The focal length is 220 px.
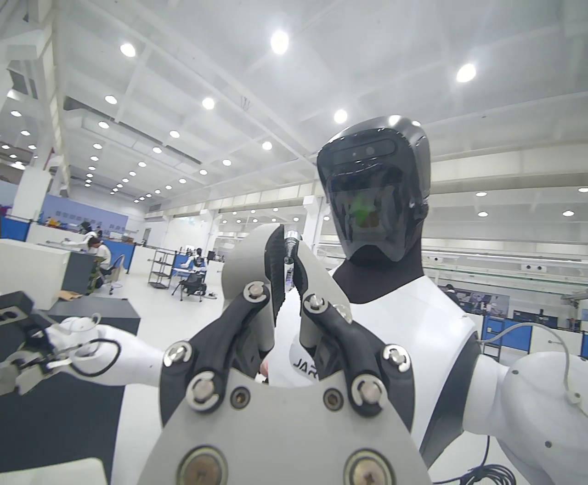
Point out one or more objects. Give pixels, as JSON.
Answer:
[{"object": "small silver bolt", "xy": [289, 243]}]

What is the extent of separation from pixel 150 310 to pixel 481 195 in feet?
24.226

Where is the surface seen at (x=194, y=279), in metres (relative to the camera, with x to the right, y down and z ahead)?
(-2.244, 0.854, 5.351)

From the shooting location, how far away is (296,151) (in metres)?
5.591

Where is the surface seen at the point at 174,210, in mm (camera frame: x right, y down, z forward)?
(-3827, -1196, 7443)

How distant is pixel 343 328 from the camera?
8.0cm

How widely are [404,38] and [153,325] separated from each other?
5529 mm

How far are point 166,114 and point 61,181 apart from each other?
4.295m

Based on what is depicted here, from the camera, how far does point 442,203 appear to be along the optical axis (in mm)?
5311

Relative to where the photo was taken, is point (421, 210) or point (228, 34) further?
point (228, 34)

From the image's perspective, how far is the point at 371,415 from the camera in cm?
5.5

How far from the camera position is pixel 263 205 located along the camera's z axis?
7615 mm

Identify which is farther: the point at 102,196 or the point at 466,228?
the point at 102,196

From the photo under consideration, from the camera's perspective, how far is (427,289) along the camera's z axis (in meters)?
0.323

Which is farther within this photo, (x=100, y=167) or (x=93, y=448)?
(x=100, y=167)

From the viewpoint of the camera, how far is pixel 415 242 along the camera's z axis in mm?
357

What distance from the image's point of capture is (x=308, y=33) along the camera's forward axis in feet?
9.781

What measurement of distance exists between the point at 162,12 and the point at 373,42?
119.00 inches
